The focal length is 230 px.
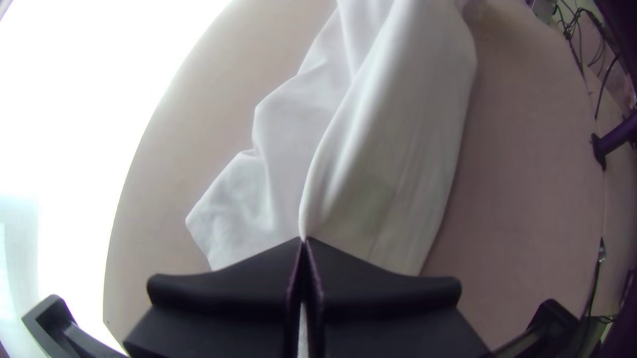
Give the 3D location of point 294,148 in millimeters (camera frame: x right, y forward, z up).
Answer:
(-8, 213, 32)

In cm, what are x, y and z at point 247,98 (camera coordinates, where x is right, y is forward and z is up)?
(-6.8, 26.4, 10.5)

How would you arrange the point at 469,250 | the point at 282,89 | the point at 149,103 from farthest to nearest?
the point at 149,103, the point at 282,89, the point at 469,250

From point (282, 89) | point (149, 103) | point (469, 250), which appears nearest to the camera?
point (469, 250)

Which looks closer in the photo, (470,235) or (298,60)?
(470,235)

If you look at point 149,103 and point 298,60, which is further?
point 149,103

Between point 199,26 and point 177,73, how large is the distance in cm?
13.8

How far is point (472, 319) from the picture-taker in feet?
0.465

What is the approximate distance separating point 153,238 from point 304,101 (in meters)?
0.263

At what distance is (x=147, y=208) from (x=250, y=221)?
0.612 feet

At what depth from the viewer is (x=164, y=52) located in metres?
0.378

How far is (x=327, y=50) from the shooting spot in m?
0.235

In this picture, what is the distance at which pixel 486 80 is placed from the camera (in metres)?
0.187

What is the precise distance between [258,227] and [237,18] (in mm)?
372

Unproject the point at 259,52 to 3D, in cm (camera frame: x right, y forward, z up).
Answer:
(-6.1, 28.1, 18.5)

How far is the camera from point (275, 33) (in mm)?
285

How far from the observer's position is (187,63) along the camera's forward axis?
12.99 inches

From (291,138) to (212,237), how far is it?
132 mm

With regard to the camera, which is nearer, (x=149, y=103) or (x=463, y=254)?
(x=463, y=254)

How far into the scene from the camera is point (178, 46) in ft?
1.194

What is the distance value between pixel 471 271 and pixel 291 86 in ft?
0.860

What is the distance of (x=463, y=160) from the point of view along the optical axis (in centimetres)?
18.0

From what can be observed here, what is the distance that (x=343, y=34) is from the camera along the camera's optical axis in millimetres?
234
